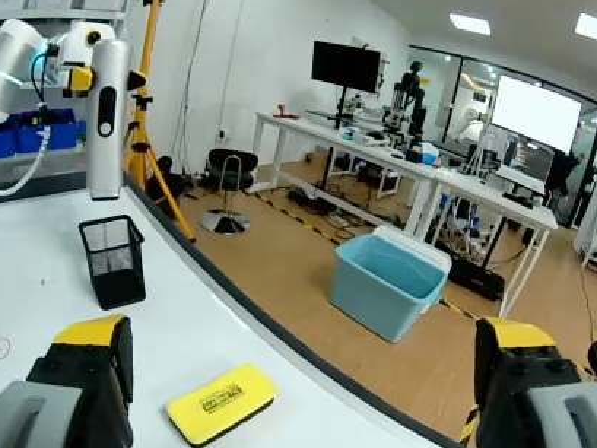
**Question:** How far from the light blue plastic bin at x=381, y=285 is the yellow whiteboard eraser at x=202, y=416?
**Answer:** 1230mm

